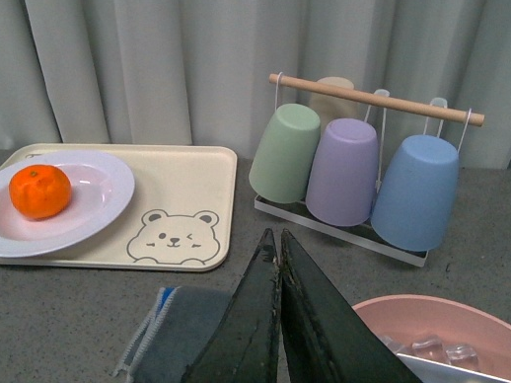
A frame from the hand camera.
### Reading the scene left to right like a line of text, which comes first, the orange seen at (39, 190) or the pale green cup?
The orange

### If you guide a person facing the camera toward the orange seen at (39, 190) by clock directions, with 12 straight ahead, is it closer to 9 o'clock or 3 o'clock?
3 o'clock

